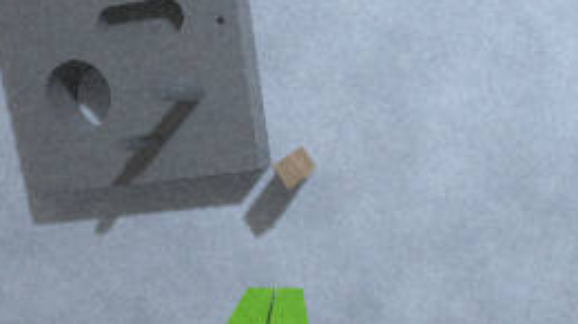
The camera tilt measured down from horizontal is 78°.
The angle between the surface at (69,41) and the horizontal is 0°.
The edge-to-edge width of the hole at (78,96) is 0.049 m.
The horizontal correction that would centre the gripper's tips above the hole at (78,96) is 0.192 m.
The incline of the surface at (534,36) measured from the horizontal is 0°.
